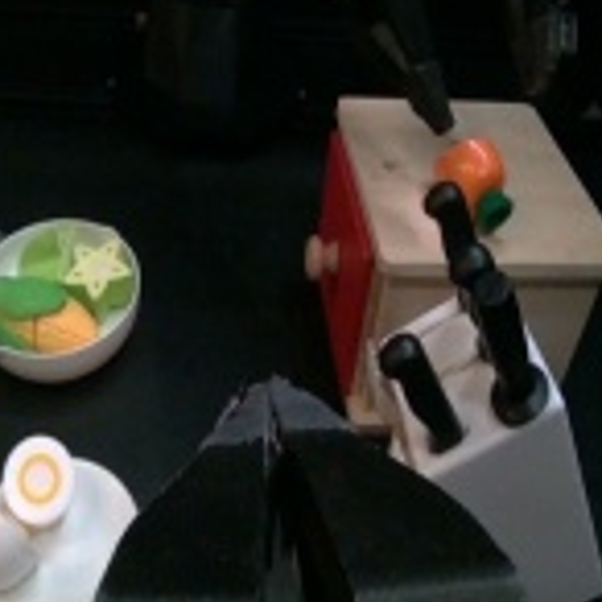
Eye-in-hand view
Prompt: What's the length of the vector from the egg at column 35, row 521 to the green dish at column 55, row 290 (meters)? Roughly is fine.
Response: 0.18 m

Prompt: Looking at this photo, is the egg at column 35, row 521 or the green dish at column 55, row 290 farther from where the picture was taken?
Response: the green dish

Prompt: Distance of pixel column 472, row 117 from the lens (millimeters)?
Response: 540 mm

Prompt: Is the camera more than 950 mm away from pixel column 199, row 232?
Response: nope

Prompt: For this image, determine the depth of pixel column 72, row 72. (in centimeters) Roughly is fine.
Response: 77 cm

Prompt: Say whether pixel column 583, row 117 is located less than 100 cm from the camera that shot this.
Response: yep

